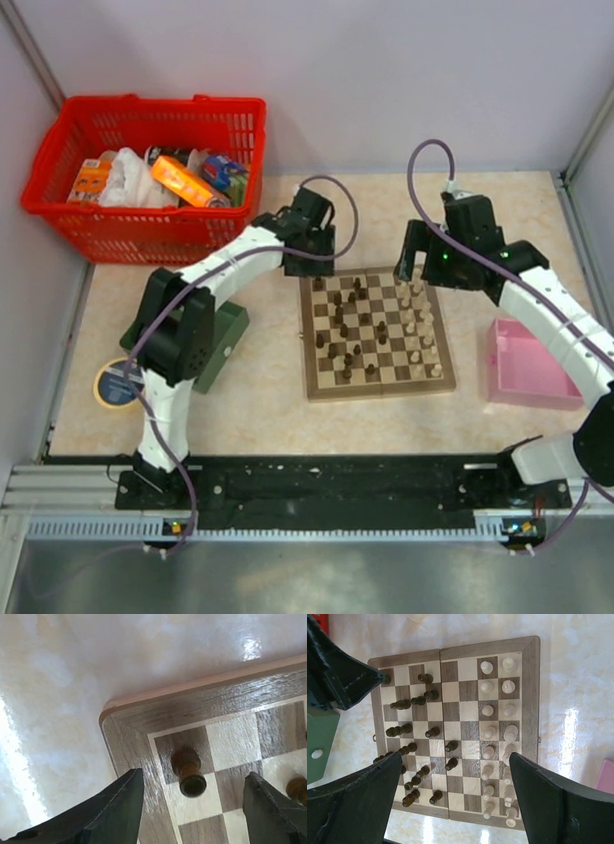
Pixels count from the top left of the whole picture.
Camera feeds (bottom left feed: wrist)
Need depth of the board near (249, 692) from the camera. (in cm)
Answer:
It's about 17.0 centimeters away.
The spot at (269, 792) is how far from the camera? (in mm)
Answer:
Close to 106 millimeters.
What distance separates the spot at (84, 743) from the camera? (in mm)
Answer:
202 millimeters or so.
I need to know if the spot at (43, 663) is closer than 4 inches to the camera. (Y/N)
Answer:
N
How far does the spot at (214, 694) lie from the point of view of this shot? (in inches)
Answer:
About 6.7 inches from the camera.
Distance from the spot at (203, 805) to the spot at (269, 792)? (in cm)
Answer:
About 8.9 centimeters.
